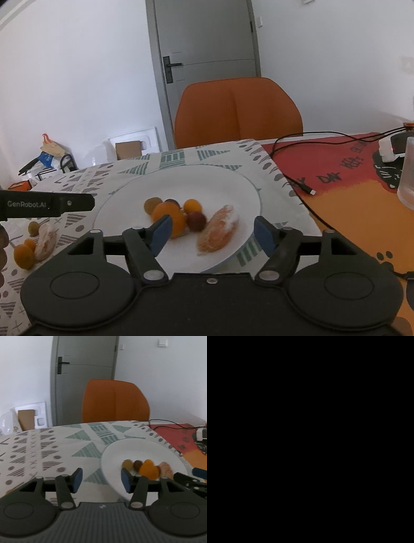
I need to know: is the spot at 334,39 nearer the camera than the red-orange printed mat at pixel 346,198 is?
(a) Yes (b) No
b
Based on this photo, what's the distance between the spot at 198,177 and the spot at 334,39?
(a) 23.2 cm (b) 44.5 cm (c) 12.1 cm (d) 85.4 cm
d
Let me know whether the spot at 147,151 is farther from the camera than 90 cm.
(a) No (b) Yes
b
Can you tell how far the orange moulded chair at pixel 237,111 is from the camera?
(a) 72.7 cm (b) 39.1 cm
a
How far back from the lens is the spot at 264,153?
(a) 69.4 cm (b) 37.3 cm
b
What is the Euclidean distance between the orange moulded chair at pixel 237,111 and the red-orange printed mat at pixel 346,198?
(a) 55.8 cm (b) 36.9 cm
a
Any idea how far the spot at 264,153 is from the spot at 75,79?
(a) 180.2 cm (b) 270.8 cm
a
